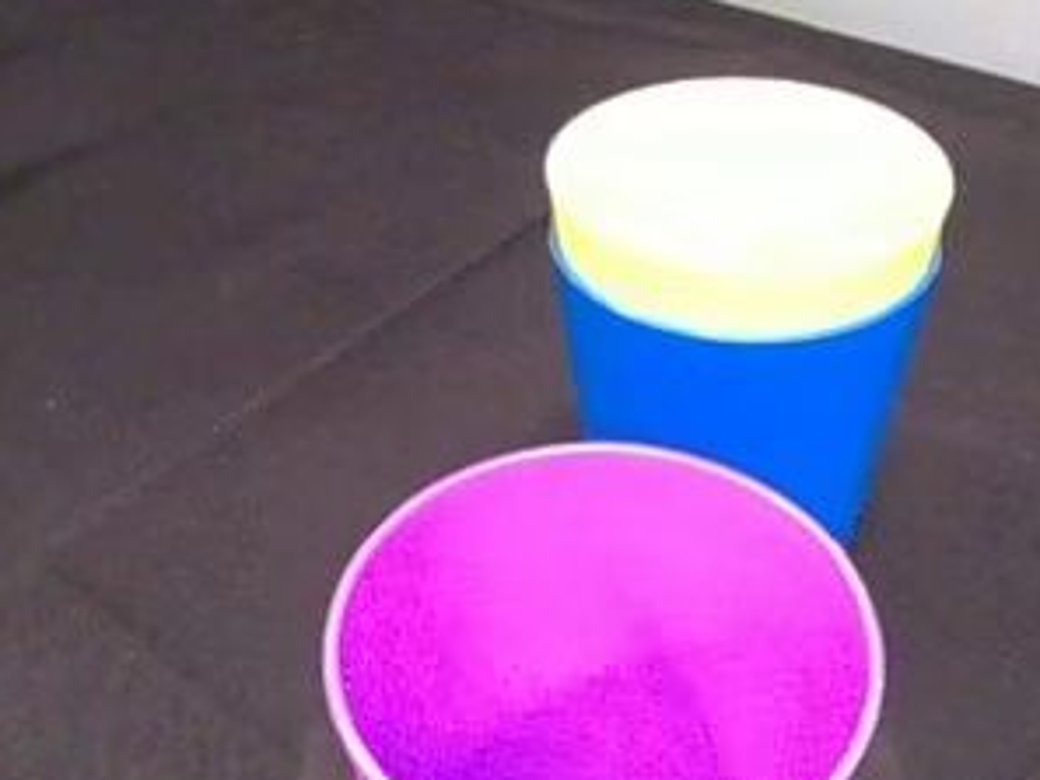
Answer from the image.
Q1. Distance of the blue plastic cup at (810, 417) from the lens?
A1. The blue plastic cup at (810, 417) sits about 21.0 cm away.

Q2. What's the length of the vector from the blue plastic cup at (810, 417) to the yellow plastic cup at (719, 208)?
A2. About 3.5 cm apart.

